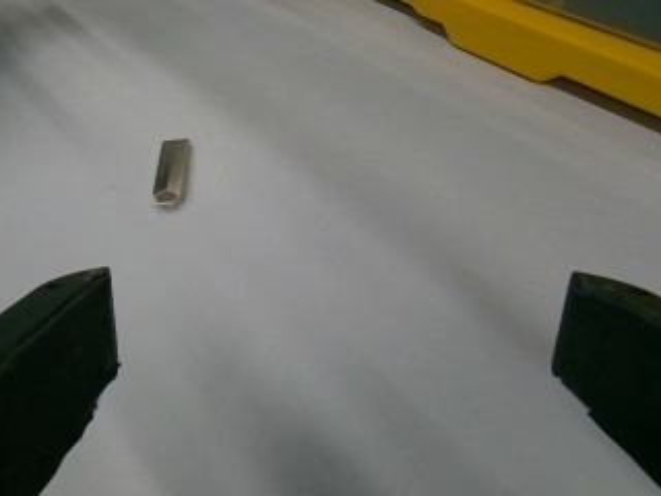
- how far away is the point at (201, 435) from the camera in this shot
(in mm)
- Approximately 130 millimeters.
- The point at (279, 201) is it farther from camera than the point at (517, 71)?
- No
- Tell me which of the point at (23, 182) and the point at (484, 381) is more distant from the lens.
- That's the point at (23, 182).
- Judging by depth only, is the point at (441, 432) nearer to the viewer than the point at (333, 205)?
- Yes
